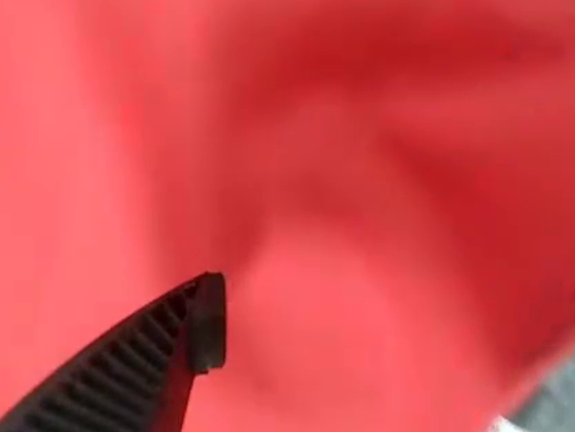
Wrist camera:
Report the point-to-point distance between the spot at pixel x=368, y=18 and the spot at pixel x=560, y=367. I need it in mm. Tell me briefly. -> Approximately 91 millimeters.
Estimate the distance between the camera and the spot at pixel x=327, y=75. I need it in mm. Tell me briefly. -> 130 millimeters from the camera.
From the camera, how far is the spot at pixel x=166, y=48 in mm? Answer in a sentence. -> The depth is 135 millimeters.
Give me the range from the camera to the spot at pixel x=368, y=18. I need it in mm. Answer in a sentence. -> The depth is 127 millimeters.
